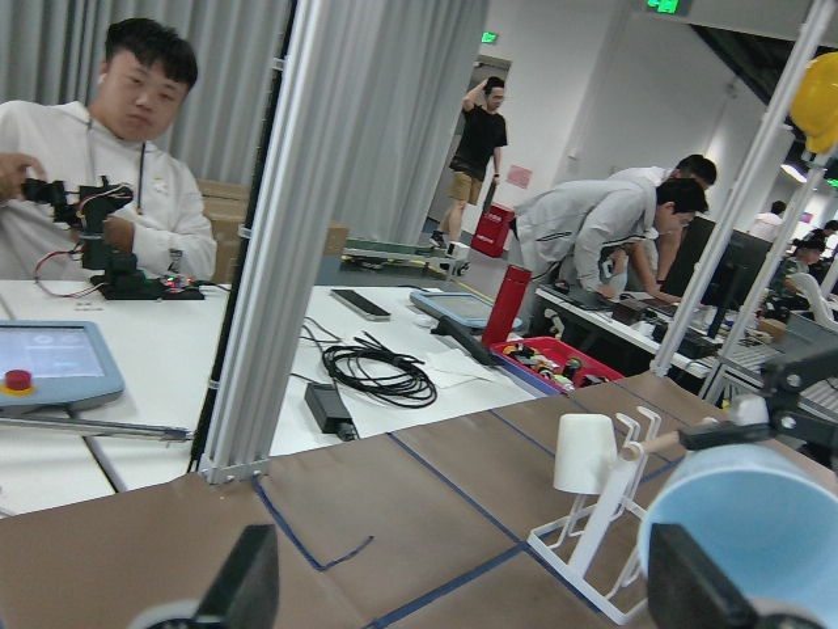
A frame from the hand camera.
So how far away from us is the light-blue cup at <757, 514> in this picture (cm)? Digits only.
34.1
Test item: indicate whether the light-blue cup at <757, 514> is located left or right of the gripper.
right
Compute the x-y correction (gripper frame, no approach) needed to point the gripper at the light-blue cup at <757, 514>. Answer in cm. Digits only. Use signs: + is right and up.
17.7, -7.3
